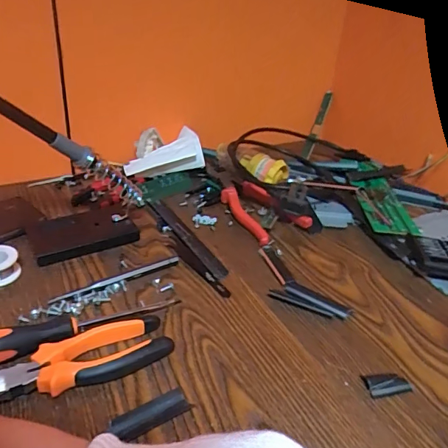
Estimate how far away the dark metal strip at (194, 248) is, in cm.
52.5
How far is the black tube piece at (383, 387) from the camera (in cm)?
36.5
